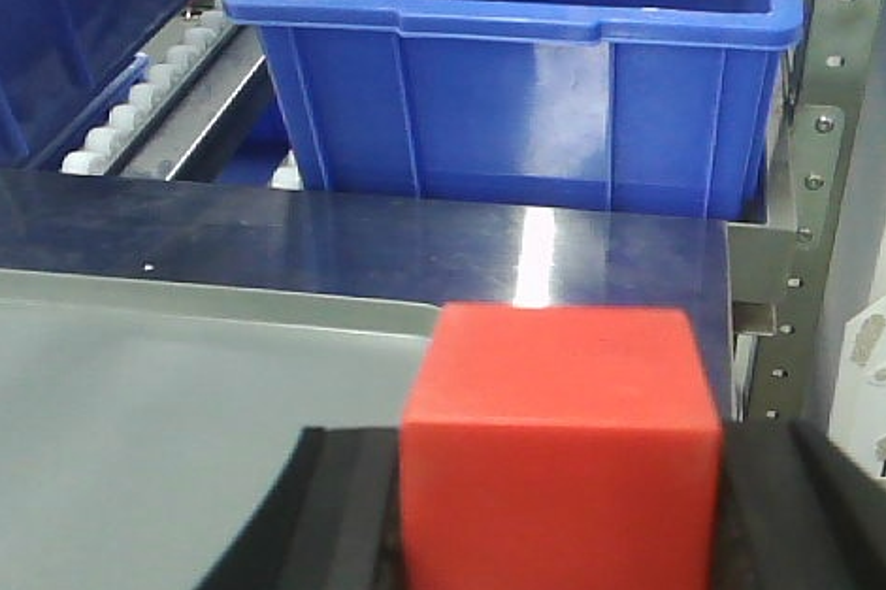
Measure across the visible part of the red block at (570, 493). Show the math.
Real size ≈ 3.4 cm
Opposite edges: (401, 485), (714, 501)
Apparent size = √((714 − 401)² + (501 − 485)²) = 313 px
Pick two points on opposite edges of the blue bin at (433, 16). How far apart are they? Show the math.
Real size ≈ 33.2 cm
Opposite edges: (232, 16), (802, 16)
Apparent size = 802 − 232 = 570 px
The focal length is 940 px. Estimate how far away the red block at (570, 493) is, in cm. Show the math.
Depth = focal length × real size / apparent size = 940 × 3.4 / 313 = 10.2 cm
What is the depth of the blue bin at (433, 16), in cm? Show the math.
Depth = focal length × real size / apparent size = 940 × 33.2 / 570 = 54.8 cm
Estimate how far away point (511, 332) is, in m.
0.122
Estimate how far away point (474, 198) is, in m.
0.638
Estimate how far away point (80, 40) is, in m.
0.763
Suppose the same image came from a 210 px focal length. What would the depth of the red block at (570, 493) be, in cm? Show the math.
Depth = focal length × real size / apparent size = 210 × 3.4 / 313 = 2.3 cm
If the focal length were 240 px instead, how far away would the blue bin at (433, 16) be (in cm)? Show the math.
Depth = focal length × real size / apparent size = 240 × 33.2 / 570 = 14.0 cm
